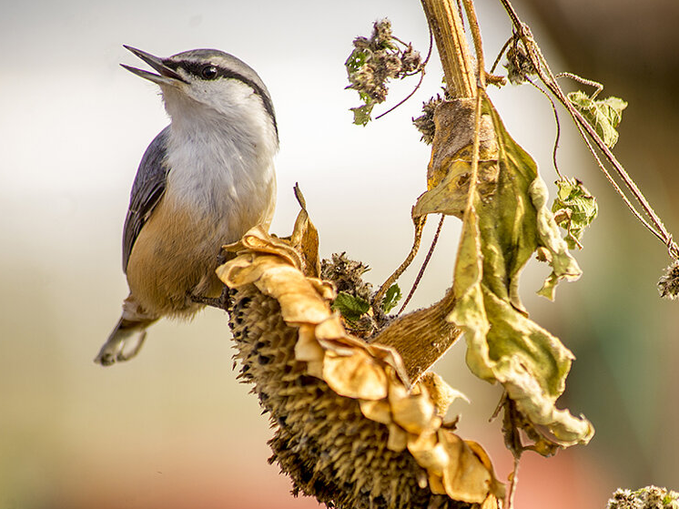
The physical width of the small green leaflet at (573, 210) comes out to 0.019 meters.
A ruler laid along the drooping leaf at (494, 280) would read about 0.123 meters.
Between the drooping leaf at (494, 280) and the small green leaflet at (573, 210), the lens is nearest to the drooping leaf.
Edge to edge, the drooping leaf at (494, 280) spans 0.043 meters.
